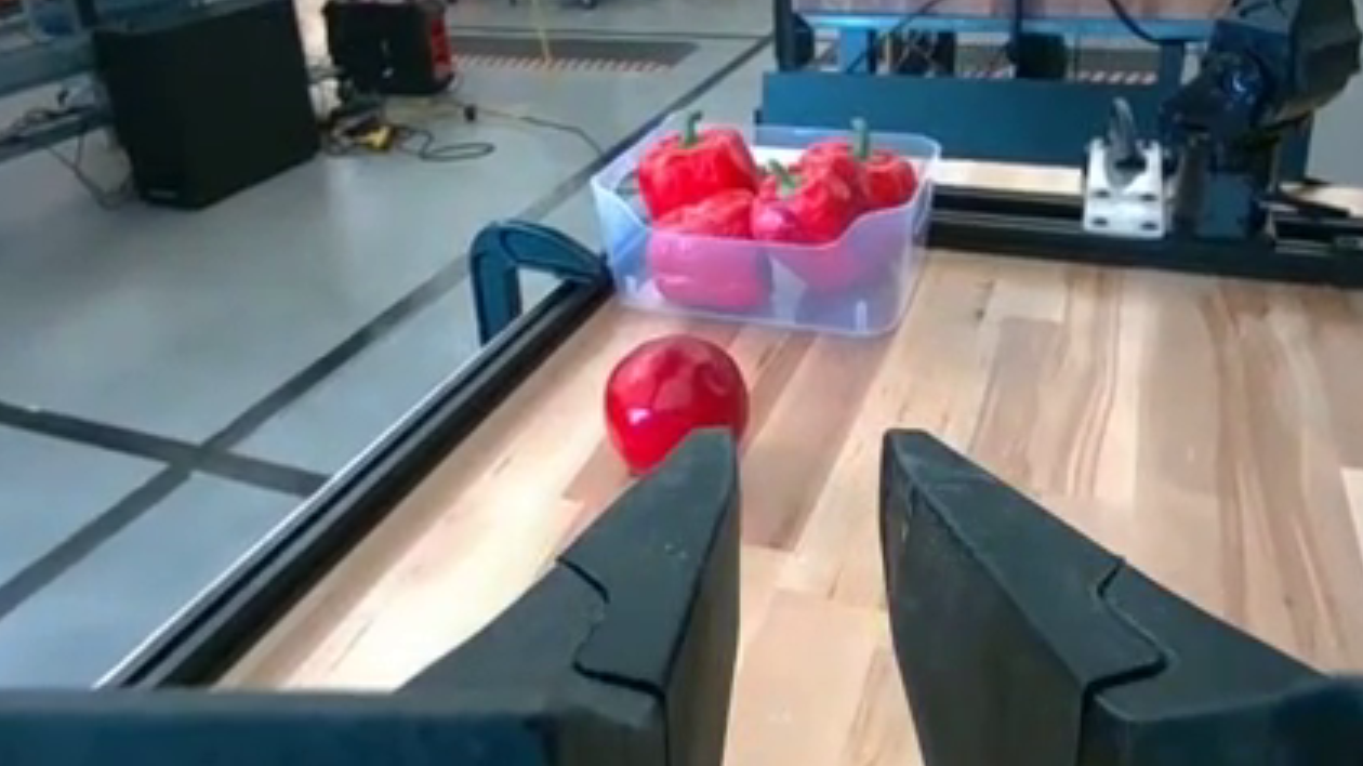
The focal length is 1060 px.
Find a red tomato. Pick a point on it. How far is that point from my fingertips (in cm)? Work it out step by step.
Where the fingertips would meet: pixel (821, 485), depth ≈ 11.0 cm
Red tomato: pixel (676, 384), depth ≈ 47.5 cm
Forward = object depth − fingertip depth = 47.5 − 11.0 = 36.5 cm
Right of the fingertips ≈ -3.1 cm
Down from the fingertips ≈ 1.8 cm
Straight-line distance = √(forward² + right² + down²) = √(36.5² + (-3.1)² + 1.8²) = 36.7 cm
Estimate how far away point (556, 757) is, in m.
0.035
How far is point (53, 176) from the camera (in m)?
3.679
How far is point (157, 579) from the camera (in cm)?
173.7
